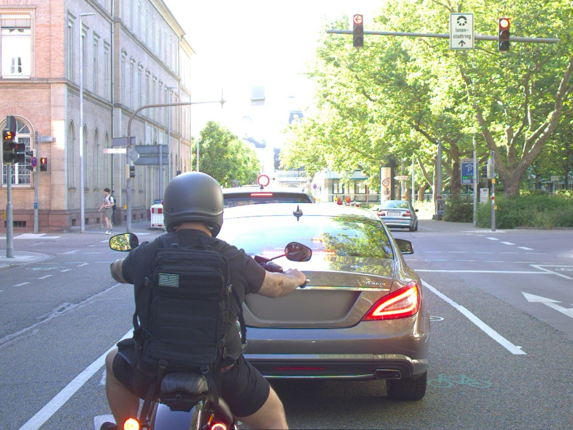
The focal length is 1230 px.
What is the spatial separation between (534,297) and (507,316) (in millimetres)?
3186

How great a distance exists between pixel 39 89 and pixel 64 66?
52.9 inches

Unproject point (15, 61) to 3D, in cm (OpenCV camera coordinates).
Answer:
(-1075, -607, 4890)

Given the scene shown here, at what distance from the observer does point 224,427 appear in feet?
16.0

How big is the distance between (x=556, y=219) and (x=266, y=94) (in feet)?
44.7

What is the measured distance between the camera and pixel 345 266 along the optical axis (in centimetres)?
811

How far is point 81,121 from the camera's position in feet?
164

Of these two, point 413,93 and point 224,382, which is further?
point 413,93

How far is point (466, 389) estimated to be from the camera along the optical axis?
31.3 feet

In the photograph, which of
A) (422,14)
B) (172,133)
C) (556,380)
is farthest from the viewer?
(172,133)

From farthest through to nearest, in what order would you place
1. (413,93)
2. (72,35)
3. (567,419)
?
(413,93), (72,35), (567,419)

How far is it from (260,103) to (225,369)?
4723cm

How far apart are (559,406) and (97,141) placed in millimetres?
46282

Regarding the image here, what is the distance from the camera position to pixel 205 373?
4.82 meters

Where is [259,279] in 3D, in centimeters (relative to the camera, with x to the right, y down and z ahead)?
(-11, 27, 511)

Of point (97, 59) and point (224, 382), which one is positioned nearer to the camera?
point (224, 382)

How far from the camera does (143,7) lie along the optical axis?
66.6m

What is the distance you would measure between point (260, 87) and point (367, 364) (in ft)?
146

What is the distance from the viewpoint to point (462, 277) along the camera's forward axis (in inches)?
900

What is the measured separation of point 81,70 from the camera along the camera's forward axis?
167 ft

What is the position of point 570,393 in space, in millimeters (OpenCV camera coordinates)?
(2190, 1366, 9426)

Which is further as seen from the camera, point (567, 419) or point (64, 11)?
point (64, 11)

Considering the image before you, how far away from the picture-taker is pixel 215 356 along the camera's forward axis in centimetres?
481
